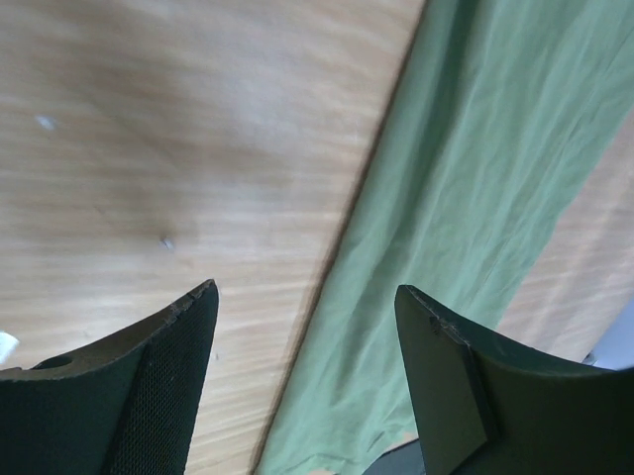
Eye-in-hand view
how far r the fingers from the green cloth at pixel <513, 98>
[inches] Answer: 6.5 inches
